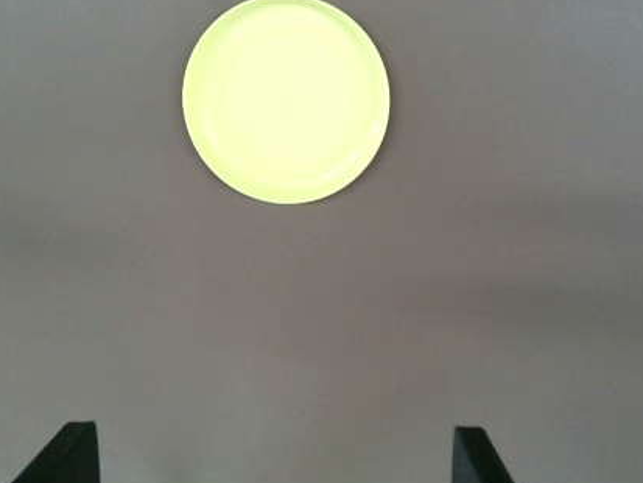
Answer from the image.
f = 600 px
Seen from the camera, the spot at column 285, row 447 lies at a depth of 26.6 inches.
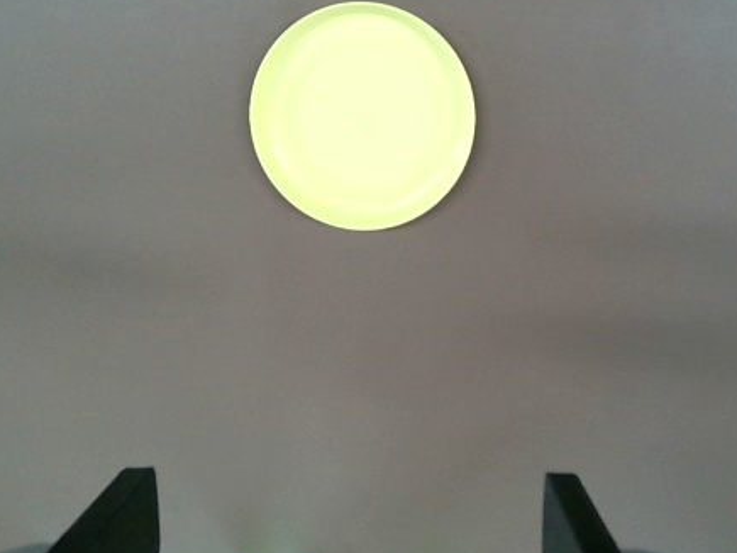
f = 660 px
Seen from the camera, the spot at column 729, row 224 lies at a depth of 21.7 inches.
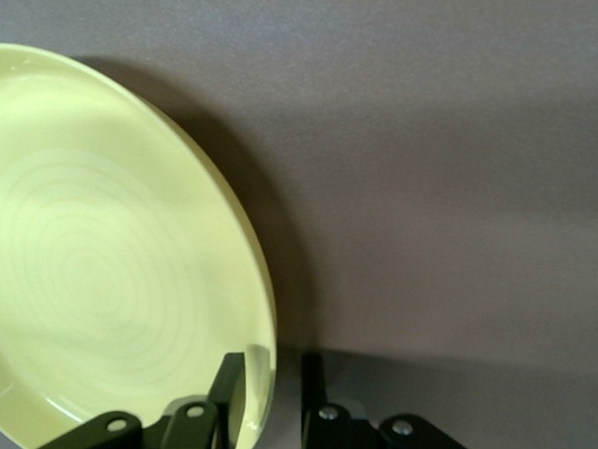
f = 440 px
Seen from the camera, the spot at column 586, row 133 lies at a depth of 4.1 inches.
